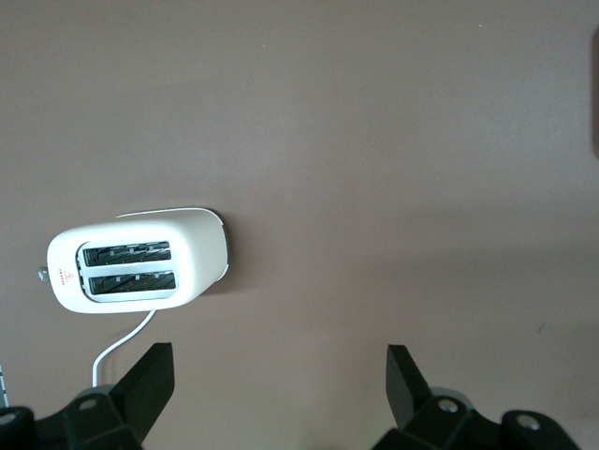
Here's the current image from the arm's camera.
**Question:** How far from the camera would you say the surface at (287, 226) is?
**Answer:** 25.0 inches

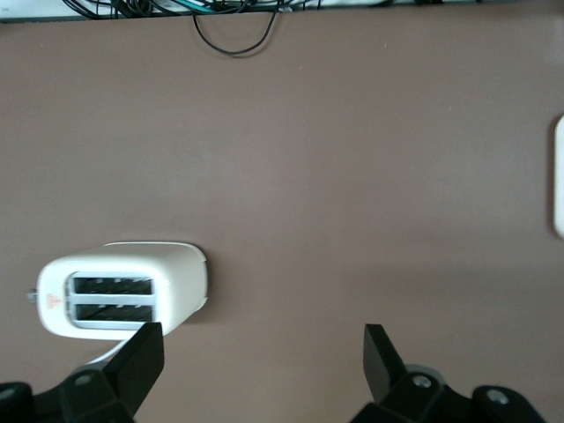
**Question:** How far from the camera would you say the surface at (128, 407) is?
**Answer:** 4.7 inches

